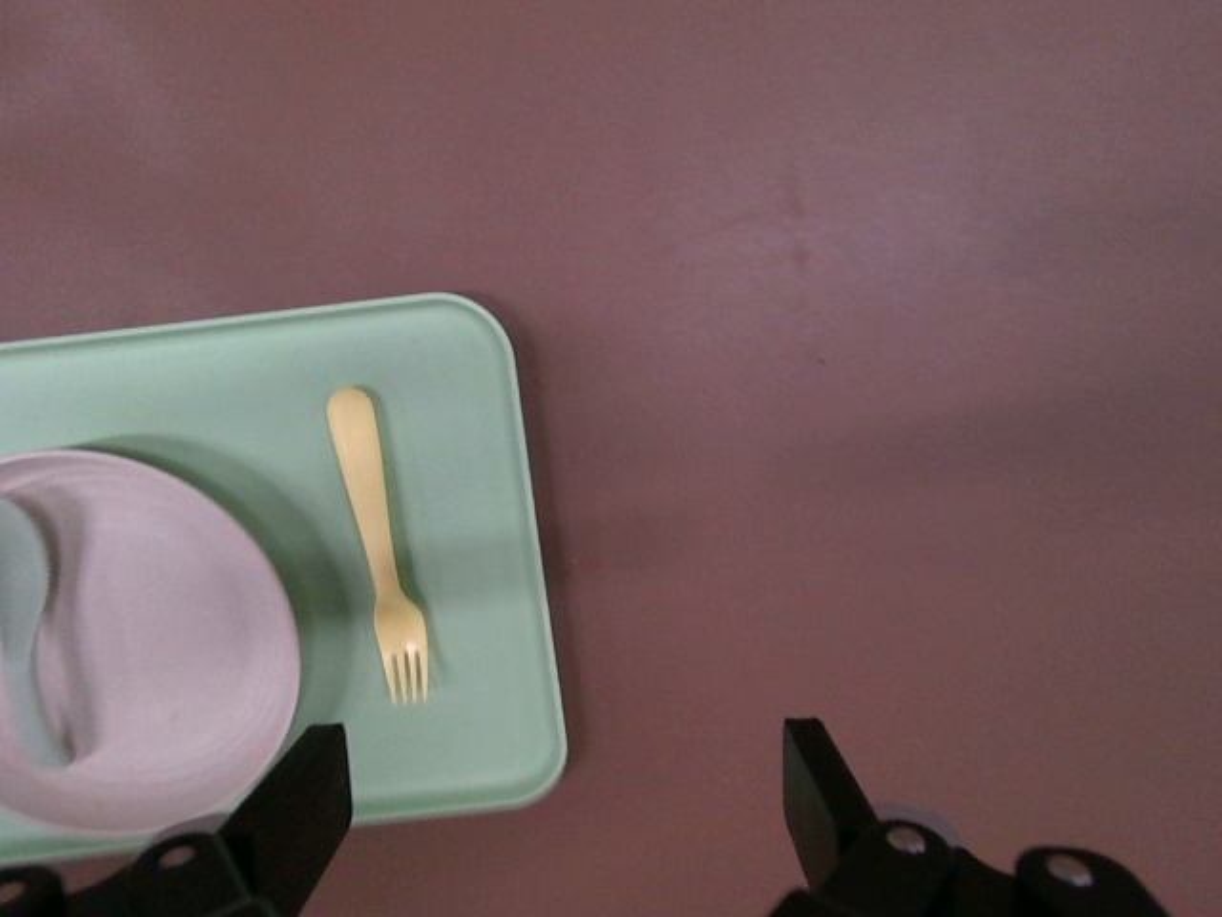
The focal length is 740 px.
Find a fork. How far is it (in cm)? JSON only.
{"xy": [379, 535], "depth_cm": 36.4}
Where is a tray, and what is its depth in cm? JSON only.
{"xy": [480, 480], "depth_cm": 36.2}
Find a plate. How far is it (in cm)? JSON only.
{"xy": [174, 648], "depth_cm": 37.3}
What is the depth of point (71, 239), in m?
0.338
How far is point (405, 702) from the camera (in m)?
0.384
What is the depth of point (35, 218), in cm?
33.6
